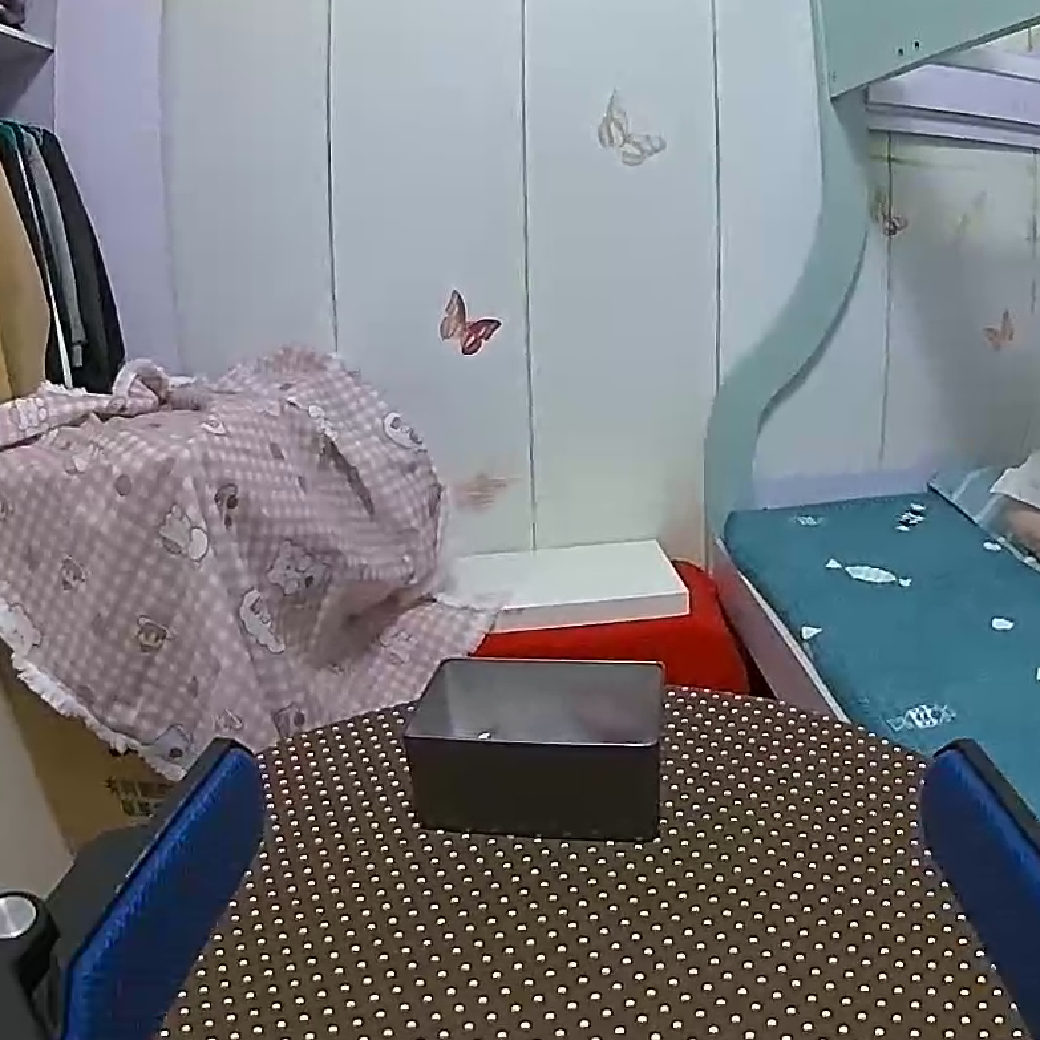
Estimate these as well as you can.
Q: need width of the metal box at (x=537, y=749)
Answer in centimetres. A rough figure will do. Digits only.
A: 14
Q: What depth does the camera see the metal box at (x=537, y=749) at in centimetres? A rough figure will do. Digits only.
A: 43
